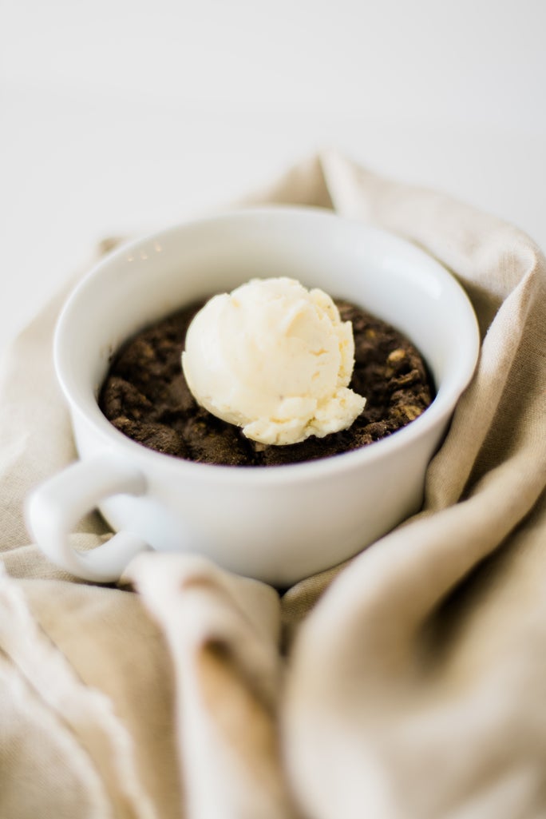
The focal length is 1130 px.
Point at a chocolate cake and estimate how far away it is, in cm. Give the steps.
Pixel: (215, 439)
Opposite edges: (99, 403), (430, 388)
Apparent size = √((430 - 99)² + (403 - 388)²) = 331 px
Actual size ≈ 9.2 cm
Distance = focal length · actual size / apparent size = 1130 · 9.2 / 331 = 31.4 cm
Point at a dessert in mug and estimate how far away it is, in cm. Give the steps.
Pixel: (266, 378)
Opposite edges: (101, 390), (425, 370)
Apparent size = √((425 - 101)² + (390 - 370)²) = 325 px
Actual size ≈ 8.7 cm
Distance = focal length · actual size / apparent size = 1130 · 8.7 / 325 = 30.2 cm
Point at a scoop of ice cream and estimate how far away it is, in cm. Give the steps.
Pixel: (274, 361)
Opposite edges: (195, 317), (360, 411)
Apparent size = √((360 - 195)² + (411 - 317)²) = 190 px
Actual size ≈ 5.0 cm
Distance = focal length · actual size / apparent size = 1130 · 5.0 / 190 = 29.7 cm
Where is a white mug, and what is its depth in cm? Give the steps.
Pixel: (227, 495)
Opposite edges: (40, 545), (443, 269)
Apparent size = √((443 - 40)² + (545 - 269)²) = 488 px
Actual size ≈ 12.3 cm
Distance = focal length · actual size / apparent size = 1130 · 12.3 / 488 = 28.5 cm
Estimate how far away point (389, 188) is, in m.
0.35
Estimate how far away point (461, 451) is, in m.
0.29
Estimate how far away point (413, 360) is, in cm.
32.3
